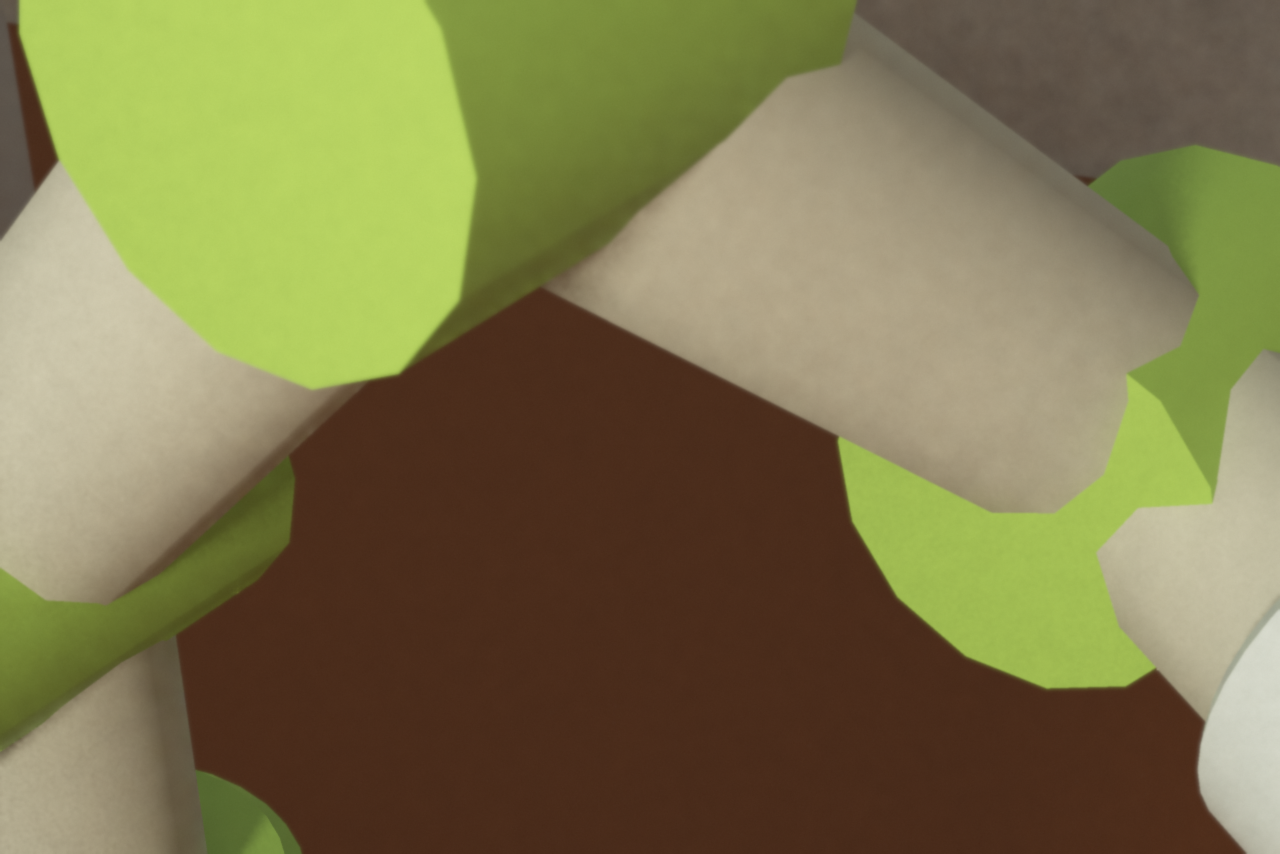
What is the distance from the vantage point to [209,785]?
49.2 cm

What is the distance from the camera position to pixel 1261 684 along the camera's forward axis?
33.9 centimetres

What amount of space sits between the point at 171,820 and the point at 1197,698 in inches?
7.77

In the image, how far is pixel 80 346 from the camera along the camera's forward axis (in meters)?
0.322

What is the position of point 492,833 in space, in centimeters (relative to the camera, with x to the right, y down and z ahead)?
(-11.2, 30.9, 171.8)

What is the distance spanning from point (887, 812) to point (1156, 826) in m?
0.204

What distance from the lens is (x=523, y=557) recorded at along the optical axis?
2028 mm

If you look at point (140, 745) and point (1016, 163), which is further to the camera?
point (140, 745)

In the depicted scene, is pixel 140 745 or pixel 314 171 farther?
pixel 140 745

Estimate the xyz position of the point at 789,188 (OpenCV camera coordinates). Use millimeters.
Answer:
(20, -31, 297)

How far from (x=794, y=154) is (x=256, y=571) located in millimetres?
176

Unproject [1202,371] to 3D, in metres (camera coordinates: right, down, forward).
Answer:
(0.092, -0.009, 0.370)

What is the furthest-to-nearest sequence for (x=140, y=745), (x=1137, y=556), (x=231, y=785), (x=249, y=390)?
1. (x=231, y=785)
2. (x=140, y=745)
3. (x=1137, y=556)
4. (x=249, y=390)

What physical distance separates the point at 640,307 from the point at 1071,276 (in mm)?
77

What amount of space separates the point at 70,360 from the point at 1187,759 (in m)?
1.571

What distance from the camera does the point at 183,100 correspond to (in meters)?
0.265

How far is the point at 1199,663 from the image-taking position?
0.362 metres

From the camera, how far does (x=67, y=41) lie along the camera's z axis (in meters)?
0.274

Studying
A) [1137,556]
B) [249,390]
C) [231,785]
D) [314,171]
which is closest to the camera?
[314,171]

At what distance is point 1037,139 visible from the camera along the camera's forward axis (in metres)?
2.686

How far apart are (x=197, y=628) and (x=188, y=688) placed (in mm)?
83

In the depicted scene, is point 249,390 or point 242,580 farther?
point 242,580

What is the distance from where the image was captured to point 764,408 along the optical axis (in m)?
2.243
